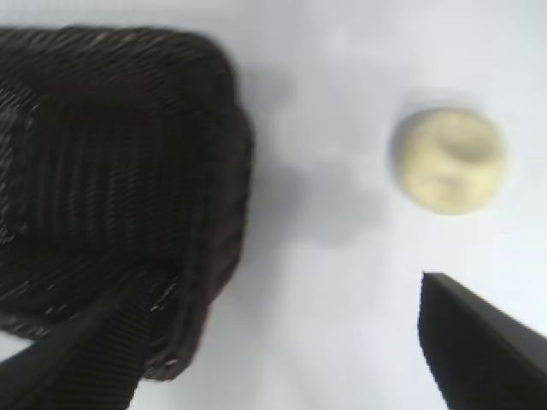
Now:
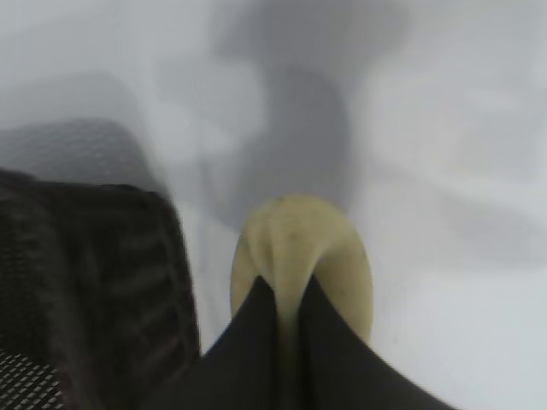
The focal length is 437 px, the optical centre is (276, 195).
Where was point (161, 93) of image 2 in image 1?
[280, 45]
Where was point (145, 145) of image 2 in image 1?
[256, 81]
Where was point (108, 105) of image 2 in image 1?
[230, 47]
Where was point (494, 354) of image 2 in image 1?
[500, 248]
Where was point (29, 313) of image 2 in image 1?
[101, 206]
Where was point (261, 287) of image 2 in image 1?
on the gripper
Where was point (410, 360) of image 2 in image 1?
[440, 252]
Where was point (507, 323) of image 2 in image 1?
[512, 227]
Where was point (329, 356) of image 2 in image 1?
on the gripper
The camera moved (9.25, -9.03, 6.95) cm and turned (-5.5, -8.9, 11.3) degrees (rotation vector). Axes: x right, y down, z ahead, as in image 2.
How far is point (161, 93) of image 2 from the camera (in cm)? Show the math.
In image 1: (280, 45)
Lens distortion: small
Without the rotation = (280, 45) rotated by (5.5, 8.9, -11.3) degrees = (314, -10)
Shift in x = 314 - 161 = 153 px
Pixels from centre = 314 - 276 = 38 px
Depth = (focal length * move right - pixels from centre * move ahead) / shift = (437 * 9.25 - 38 * 6.95) / 153 = (4042.25 - 264.1) / 153 = 3778.15 / 153 = 24.7 cm
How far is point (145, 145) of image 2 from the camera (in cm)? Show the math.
In image 1: (256, 81)
Lens distortion: small
Without the rotation = (256, 81) rotated by (5.5, 8.9, -11.3) degrees = (297, 35)
Shift in x = 297 - 145 = 152 px
Pixels from centre = 297 - 276 = 21 px
Depth = (focal length * move right - pixels from centre * move ahead) / shift = (437 * 9.25 - 21 * 6.95) / 152 = (4042.25 - 145.95) / 152 = 3896.3 / 152 = 25.6 cm
